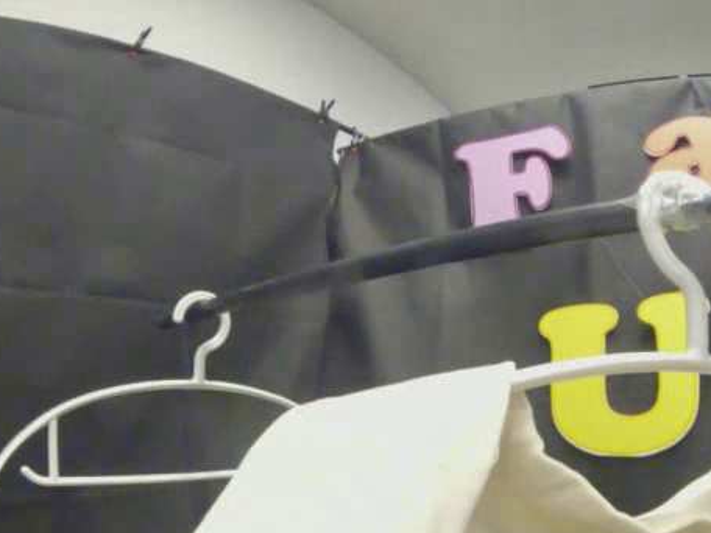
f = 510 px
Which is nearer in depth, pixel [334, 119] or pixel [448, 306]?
Pixel [448, 306]
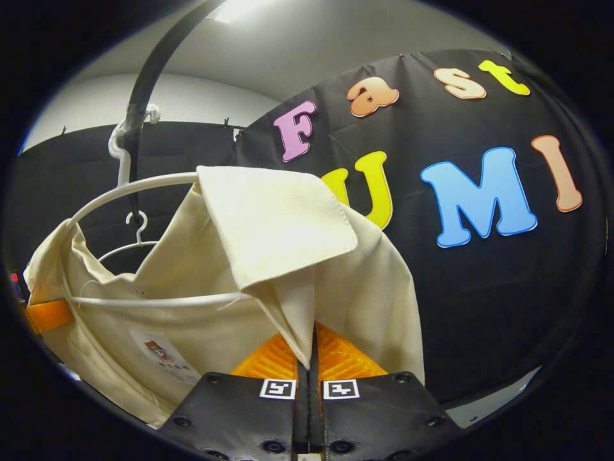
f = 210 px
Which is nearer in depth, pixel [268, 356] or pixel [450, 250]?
Pixel [268, 356]
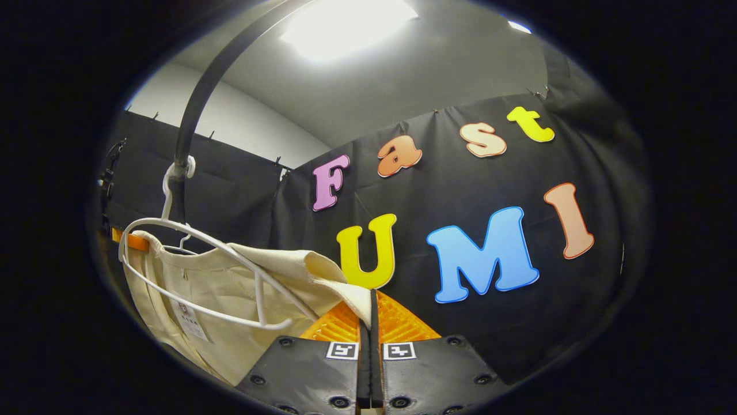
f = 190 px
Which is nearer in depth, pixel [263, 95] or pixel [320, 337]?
Pixel [320, 337]
